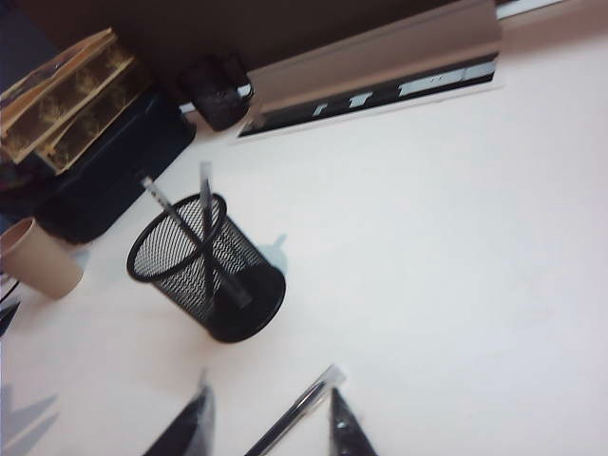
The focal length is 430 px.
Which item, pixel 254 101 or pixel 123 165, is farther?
pixel 254 101

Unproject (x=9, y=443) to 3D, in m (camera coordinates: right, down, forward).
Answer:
(-0.288, 0.208, 0.411)

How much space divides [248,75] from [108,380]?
1.577ft

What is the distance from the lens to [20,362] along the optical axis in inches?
19.85

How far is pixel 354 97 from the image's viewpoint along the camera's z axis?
57.1 centimetres

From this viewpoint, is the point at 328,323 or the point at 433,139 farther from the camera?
the point at 433,139

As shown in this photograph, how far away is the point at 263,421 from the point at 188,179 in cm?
42.9

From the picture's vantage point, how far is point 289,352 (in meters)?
0.33

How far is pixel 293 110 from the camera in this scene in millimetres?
638

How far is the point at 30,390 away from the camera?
1.490ft

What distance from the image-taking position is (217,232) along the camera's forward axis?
0.31 m

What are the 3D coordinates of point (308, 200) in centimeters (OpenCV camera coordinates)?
(-0.1, -2.7, 45.5)

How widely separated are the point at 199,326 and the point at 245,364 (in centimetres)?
8.0

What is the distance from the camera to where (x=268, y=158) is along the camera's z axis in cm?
56.7

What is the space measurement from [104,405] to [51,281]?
0.23 metres

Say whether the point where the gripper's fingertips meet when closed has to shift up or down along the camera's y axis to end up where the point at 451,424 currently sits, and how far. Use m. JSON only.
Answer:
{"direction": "down", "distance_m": 0.071}

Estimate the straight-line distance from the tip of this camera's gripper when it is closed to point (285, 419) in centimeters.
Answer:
20.9

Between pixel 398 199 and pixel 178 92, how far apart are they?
1.877 ft

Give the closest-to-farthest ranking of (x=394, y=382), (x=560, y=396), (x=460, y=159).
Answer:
(x=560, y=396)
(x=394, y=382)
(x=460, y=159)

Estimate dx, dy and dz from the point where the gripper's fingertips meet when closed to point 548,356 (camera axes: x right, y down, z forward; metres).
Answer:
(0.140, 0.034, 0.142)

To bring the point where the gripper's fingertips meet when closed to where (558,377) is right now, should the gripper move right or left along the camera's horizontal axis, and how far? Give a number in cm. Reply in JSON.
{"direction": "right", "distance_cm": 14.0}

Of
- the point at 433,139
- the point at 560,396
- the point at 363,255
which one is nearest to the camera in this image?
the point at 560,396

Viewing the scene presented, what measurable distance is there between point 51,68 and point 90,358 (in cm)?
50.7

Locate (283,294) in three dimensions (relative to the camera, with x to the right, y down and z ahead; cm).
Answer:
(-2.2, 5.8, 37.1)

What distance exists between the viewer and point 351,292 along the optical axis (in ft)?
1.11

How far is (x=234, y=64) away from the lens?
0.69m

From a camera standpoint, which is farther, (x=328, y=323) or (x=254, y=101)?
(x=254, y=101)
